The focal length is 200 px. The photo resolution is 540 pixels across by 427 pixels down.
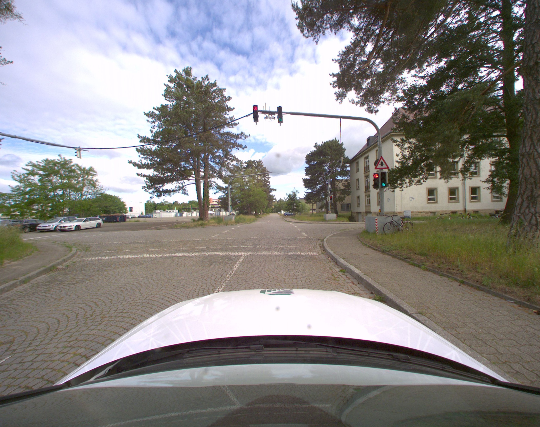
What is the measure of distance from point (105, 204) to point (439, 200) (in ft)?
171

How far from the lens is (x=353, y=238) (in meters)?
10.3

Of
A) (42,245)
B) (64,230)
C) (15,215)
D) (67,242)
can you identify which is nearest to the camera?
(42,245)

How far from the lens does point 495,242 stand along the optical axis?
4.27 m

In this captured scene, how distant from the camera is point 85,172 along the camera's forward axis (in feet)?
113

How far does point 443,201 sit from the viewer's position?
92.5 ft

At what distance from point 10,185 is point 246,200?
42.9 meters

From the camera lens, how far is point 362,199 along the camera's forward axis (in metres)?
39.1

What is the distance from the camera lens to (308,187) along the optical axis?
4345 centimetres

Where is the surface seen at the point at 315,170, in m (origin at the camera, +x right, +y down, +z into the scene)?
(8.63, -8.44, 41.63)

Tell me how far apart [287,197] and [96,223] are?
40627mm

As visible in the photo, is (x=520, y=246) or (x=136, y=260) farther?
(x=136, y=260)

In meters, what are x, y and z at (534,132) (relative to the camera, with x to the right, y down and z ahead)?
(5.46, -1.66, 4.24)

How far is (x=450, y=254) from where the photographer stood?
15.6ft

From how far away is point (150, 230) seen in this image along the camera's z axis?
66.8 feet

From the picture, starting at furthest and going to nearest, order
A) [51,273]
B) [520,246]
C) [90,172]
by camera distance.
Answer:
[90,172] > [51,273] > [520,246]

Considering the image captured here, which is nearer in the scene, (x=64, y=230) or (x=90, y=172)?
(x=64, y=230)

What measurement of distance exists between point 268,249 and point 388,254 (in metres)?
4.27

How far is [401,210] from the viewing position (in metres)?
28.3

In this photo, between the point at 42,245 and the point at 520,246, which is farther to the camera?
the point at 42,245

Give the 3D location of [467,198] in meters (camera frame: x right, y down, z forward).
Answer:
(26.97, -1.90, 28.13)

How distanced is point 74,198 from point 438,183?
58985mm

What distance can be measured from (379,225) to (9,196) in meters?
41.7
